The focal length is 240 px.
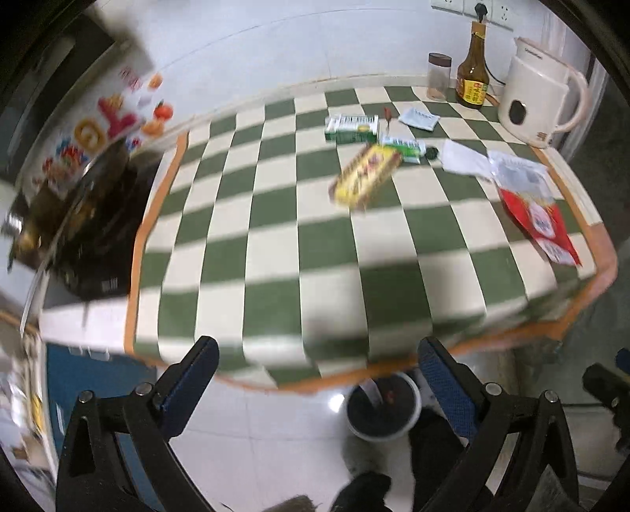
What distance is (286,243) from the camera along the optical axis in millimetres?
323

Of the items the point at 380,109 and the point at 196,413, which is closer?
the point at 380,109

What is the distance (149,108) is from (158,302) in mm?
538

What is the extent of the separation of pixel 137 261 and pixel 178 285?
0.447 feet

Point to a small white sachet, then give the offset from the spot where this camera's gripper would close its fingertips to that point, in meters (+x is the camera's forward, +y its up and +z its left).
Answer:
(418, 117), offset (0.274, 0.351, -0.214)

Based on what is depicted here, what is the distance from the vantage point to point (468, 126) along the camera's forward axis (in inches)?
14.87

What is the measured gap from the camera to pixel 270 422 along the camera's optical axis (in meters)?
0.910

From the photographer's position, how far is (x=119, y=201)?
1.248 feet

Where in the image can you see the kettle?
(538, 99)

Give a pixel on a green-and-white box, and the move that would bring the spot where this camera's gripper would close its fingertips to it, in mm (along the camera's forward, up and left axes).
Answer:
(351, 128), offset (257, 290, -64)

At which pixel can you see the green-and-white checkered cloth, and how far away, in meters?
(276, 244), 0.326 meters

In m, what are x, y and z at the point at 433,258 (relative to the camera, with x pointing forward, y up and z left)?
(0.277, 0.011, -0.145)

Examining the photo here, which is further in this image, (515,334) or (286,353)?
(515,334)

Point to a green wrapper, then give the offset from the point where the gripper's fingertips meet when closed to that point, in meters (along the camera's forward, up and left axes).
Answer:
(406, 148), offset (0.233, 0.243, -0.155)

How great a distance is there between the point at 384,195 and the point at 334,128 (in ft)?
0.595

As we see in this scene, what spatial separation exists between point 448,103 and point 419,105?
92mm

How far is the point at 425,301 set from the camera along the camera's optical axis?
0.258 m

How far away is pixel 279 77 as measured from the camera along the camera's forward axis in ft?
1.467

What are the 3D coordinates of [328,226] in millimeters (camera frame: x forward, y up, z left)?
(323, 55, -16)

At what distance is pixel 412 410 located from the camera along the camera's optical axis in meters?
0.648

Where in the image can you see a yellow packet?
[364,175]

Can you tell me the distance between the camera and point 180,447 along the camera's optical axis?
884 millimetres

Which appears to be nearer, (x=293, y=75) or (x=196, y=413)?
(x=293, y=75)
